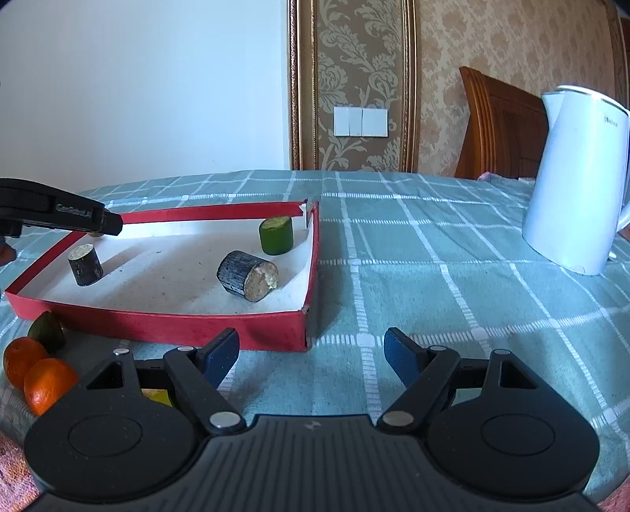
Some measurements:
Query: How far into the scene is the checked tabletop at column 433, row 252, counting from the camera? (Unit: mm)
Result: 304
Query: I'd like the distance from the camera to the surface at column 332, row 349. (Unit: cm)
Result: 19.0
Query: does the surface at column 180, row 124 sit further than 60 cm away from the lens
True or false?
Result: True.
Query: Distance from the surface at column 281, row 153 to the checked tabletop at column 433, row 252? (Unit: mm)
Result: 700
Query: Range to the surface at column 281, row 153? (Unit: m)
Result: 0.877
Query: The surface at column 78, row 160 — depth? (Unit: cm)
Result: 70.8
